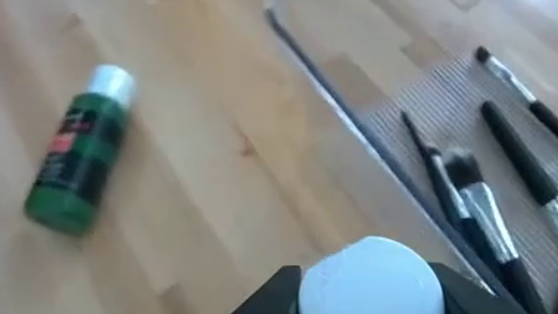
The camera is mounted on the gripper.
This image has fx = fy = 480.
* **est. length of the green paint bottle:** 10.3 cm
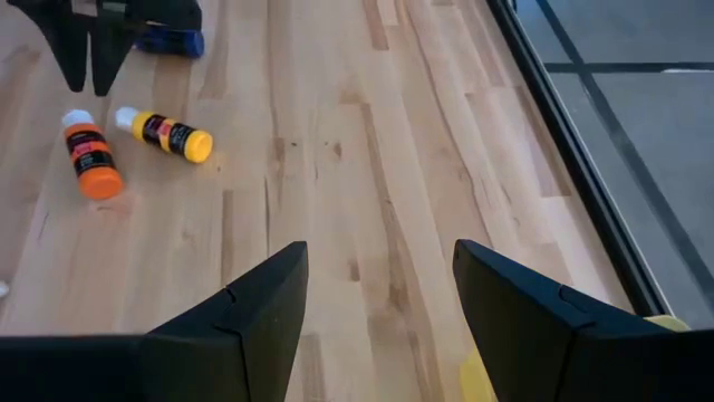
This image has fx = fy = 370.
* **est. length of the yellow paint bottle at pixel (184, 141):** 10.9 cm
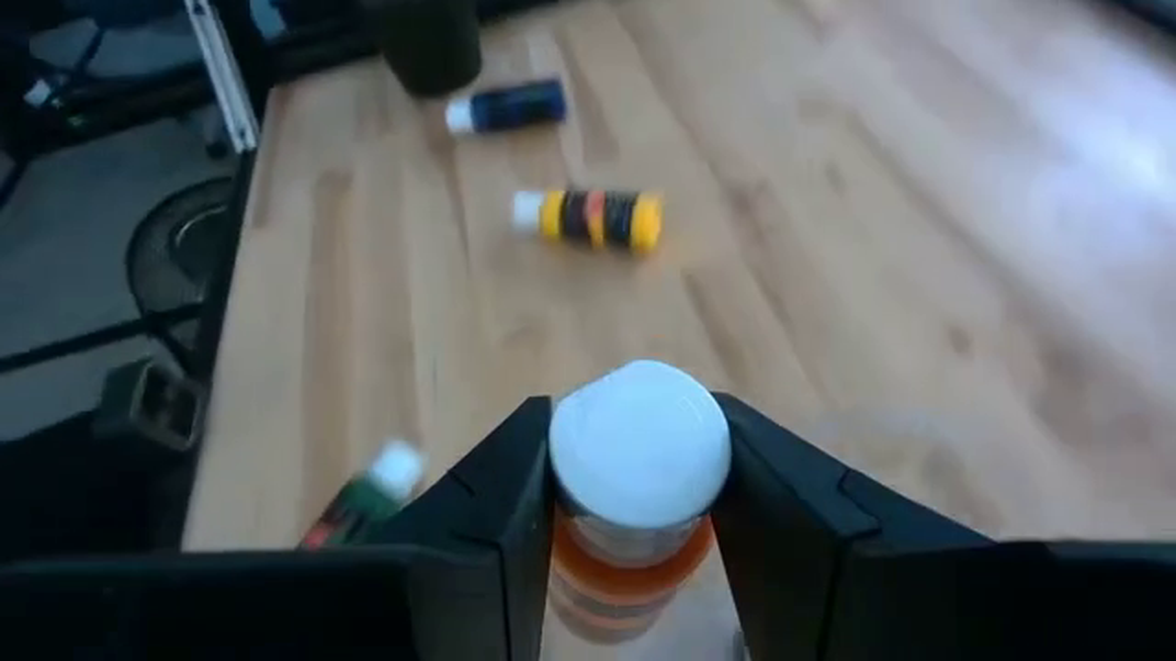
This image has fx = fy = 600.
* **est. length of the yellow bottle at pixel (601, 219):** 10.2 cm
